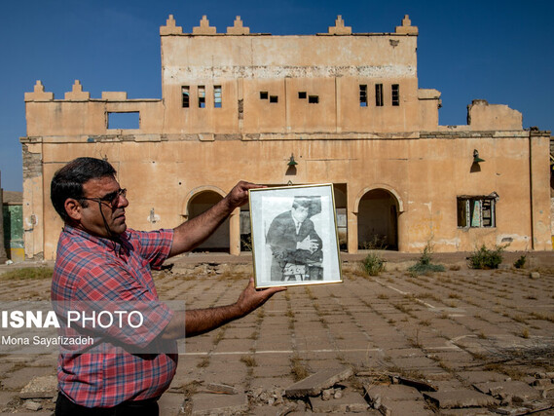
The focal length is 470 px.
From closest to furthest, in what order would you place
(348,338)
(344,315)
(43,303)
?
(348,338), (344,315), (43,303)

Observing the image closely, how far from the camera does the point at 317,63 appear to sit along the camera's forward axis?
65.3 feet

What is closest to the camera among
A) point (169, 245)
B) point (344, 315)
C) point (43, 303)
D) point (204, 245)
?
point (169, 245)

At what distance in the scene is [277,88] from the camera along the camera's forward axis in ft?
64.8

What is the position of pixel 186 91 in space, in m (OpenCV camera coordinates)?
(-3.82, -4.94, 19.74)

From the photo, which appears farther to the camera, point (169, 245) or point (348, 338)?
point (348, 338)

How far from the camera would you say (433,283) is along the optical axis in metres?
12.5

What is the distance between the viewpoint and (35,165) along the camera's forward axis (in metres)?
19.3

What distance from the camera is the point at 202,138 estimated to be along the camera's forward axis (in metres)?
19.4

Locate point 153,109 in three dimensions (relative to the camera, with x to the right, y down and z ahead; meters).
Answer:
(-5.18, -4.12, 19.57)

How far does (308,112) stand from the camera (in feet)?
65.0

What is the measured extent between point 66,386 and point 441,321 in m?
6.64

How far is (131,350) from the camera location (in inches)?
81.7

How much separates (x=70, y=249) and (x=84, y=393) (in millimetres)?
630

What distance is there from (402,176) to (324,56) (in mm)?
6128

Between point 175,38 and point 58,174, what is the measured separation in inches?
750

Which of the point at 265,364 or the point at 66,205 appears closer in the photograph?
the point at 66,205

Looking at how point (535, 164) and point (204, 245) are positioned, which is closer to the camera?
point (535, 164)

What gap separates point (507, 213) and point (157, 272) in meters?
14.6

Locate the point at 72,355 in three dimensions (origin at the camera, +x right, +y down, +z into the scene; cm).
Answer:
(-90, 65, 207)

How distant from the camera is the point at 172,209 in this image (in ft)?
63.4

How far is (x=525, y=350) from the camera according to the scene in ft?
18.8

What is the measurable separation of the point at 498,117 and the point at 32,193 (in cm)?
1996
